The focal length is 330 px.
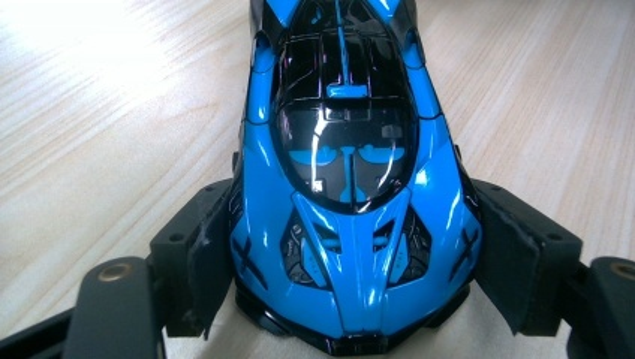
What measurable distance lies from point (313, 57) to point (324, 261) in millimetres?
55

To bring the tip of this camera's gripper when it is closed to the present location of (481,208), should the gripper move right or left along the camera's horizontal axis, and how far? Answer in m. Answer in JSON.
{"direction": "right", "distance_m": 0.029}

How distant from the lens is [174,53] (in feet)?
0.50

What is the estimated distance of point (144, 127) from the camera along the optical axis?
0.424ft

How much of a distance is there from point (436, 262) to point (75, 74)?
6.56 inches

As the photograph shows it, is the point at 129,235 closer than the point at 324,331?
No

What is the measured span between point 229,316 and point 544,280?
79mm

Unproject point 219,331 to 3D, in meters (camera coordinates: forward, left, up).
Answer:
(0.093, 0.028, -0.044)

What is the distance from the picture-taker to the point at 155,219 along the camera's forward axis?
0.11 metres

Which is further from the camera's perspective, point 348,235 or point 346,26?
point 346,26

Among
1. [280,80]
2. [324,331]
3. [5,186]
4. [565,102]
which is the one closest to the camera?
[324,331]

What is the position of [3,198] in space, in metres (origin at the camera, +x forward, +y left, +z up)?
(0.113, 0.110, -0.006)

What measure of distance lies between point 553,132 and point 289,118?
111mm

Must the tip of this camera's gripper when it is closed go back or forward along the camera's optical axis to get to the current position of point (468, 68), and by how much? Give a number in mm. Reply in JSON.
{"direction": "forward", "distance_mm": 34}

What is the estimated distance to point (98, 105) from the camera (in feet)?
0.44

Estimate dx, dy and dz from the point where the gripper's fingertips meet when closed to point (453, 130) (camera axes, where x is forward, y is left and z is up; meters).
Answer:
(0.016, -0.044, 0.027)

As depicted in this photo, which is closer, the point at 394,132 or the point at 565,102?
the point at 394,132

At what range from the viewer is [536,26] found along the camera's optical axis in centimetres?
16.4

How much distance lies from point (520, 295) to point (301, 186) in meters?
0.05

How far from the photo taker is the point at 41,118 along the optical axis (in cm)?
13.1

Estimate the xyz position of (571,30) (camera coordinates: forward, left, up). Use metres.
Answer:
(0.163, -0.128, 0.076)

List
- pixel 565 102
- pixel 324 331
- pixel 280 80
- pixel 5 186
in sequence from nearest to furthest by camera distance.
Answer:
pixel 324 331, pixel 280 80, pixel 5 186, pixel 565 102

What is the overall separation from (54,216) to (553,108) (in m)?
0.20

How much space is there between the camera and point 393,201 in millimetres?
78

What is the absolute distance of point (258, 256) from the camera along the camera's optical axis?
0.07 m

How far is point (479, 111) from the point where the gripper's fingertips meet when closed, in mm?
71

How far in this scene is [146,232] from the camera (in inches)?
4.22
